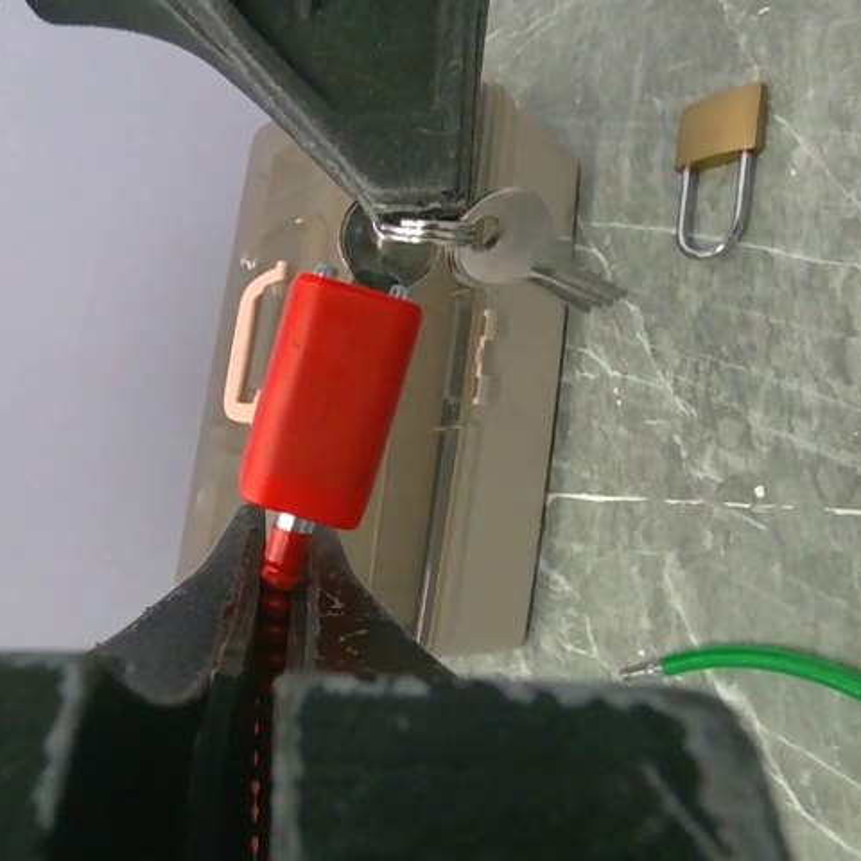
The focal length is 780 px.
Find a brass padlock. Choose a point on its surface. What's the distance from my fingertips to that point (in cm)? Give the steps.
Where the fingertips would meet: pixel (292, 526), depth ≈ 14.9 cm
Brass padlock: pixel (720, 135), depth ≈ 51.5 cm
Ahead = object depth - fingertip depth = 51.5 - 14.9 = 36.6 cm
Right of the fingertips ≈ 27.1 cm
Down from the fingertips ≈ -21.9 cm
Straight-line distance = √(ahead² + right² + down²) = √(36.6² + 27.1² + (-21.9)²) = 50.5 cm
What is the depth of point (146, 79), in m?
0.73
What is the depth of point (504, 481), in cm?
55.9
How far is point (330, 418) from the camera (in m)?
0.10
